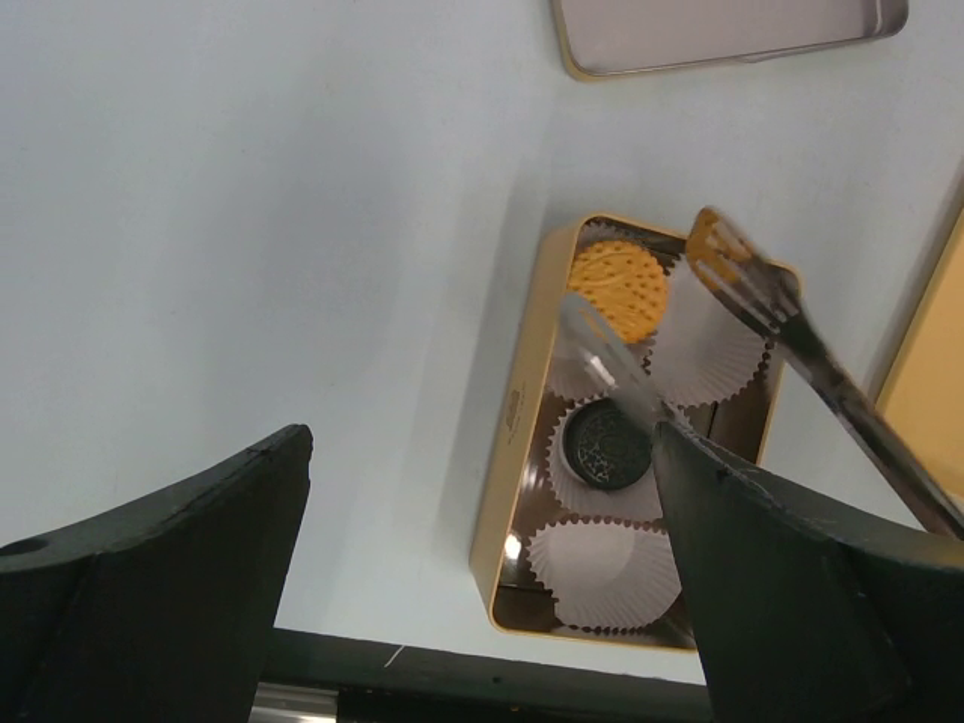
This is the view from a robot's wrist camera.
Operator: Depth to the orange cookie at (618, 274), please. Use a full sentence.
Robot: Measured from the camera, the orange cookie at (618, 274) is 28 cm away.
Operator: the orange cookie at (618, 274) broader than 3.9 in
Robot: no
